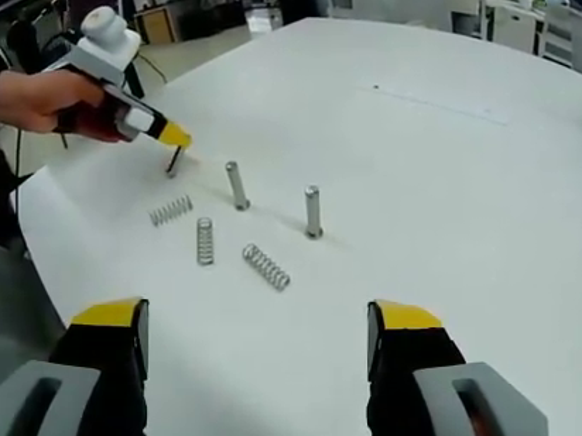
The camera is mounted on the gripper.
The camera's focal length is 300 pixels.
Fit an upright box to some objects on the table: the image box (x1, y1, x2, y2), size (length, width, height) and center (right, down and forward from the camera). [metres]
- metal bolt: [305, 185, 323, 240], [0.012, 0.009, 0.057], [0.021, -0.001, 0.269] m

